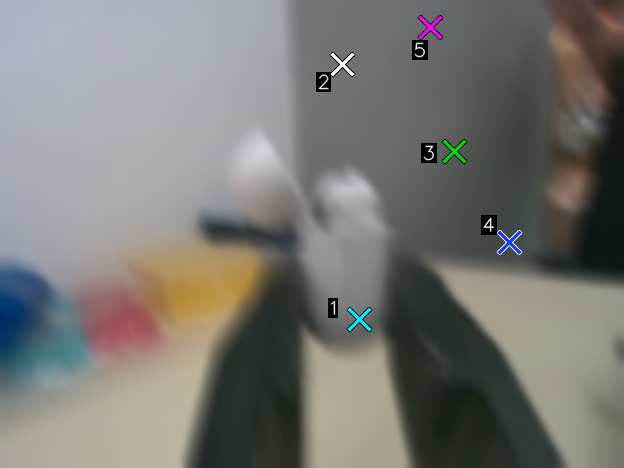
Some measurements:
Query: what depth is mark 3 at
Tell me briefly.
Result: It's 846 mm away.
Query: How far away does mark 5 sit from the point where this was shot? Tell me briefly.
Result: Somewhere near 796 mm.
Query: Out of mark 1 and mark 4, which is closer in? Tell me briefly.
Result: It's mark 1.
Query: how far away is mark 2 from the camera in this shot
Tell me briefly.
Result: I'd estimate 859 mm.
